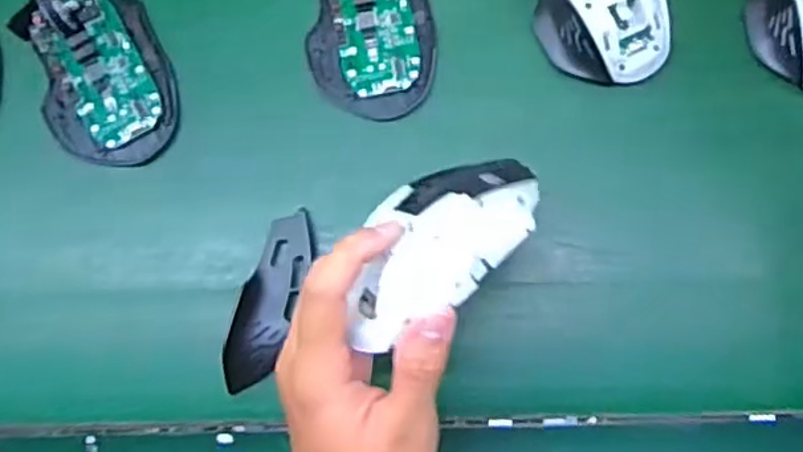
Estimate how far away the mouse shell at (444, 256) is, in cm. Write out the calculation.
Edges: (349, 343), (526, 166)
Actual size ≈ 11.4 cm
Size in pixels = sqrt((526 - 349)^2 + (343 - 166)^2) = 250 px
Focal length ≈ 780 px
Distance from the camera = focal length * actual size / size in pixels = 780 * 11.4 / 250 = 35.6 cm
